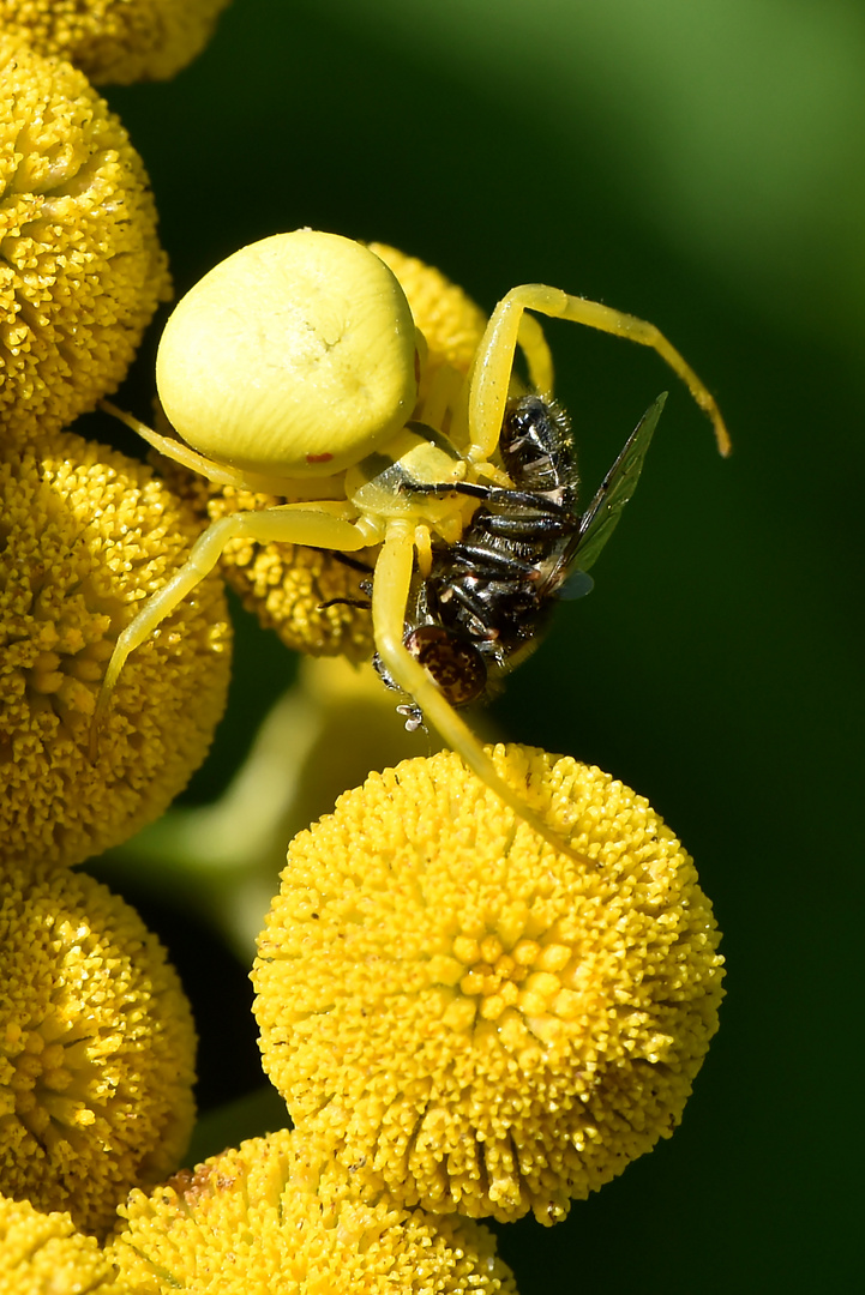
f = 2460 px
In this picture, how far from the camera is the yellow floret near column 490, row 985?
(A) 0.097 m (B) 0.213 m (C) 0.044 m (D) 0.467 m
C
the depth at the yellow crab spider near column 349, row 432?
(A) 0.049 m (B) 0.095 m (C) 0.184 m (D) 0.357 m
A
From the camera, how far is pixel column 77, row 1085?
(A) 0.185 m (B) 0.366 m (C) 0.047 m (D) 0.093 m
C
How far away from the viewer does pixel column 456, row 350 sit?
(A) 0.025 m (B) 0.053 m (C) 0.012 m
B
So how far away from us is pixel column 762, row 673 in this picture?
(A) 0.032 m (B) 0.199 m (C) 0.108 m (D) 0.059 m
D
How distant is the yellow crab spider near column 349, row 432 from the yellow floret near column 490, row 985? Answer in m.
0.012 m
